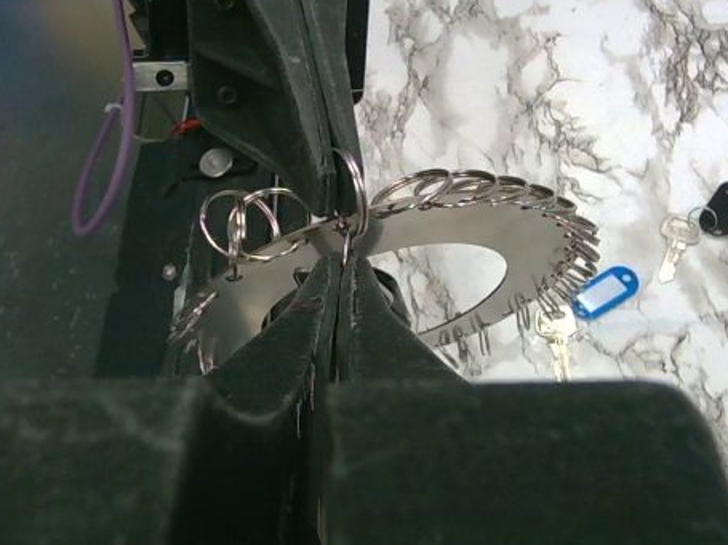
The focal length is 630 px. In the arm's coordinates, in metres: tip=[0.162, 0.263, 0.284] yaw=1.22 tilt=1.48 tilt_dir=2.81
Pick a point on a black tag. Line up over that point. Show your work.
Black tag: pixel (724, 211)
Where the gripper would land: (440, 479)
Error right in the image ≈ 0.204 m
Error up in the image ≈ 0.157 m
Image right, in the arm's axes = (cos(yaw), sin(yaw)) = (cos(1.22), sin(1.22)) = (0.344, 0.939)
Image up, in the arm's axes = (-sin(yaw), cos(yaw)) = (-0.939, 0.344)
Move = error right · image right + error up · image up = 0.204 · (0.344, 0.939) + 0.157 · (-0.939, 0.344) = (-0.077, 0.246) m
Goal = tip + move = (0.162, 0.263) + (-0.077, 0.246) = (0.085, 0.509) m
Length of the move = √((-0.077)² + 0.246²) = 0.258 m
Lined up already (within 0.02 m)? 0.258 ≥ 0.02, so no
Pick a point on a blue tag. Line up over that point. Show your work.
Blue tag: pixel (616, 283)
Where the gripper would land: (440, 479)
Error right in the image ≈ 0.124 m
Error up in the image ≈ 0.112 m
Image right, in the arm's axes = (cos(yaw), sin(yaw)) = (cos(1.22), sin(1.22)) = (0.344, 0.939)
Image up, in the arm's axes = (-sin(yaw), cos(yaw)) = (-0.939, 0.344)
Move = error right · image right + error up · image up = 0.124 · (0.344, 0.939) + 0.112 · (-0.939, 0.344) = (-0.063, 0.155) m
Goal = tip + move = (0.162, 0.263) + (-0.063, 0.155) = (0.099, 0.418) m
Length of the move = √((-0.063)² + 0.155²) = 0.167 m
Lined up already (within 0.02 m)? 0.167 ≥ 0.02, so no
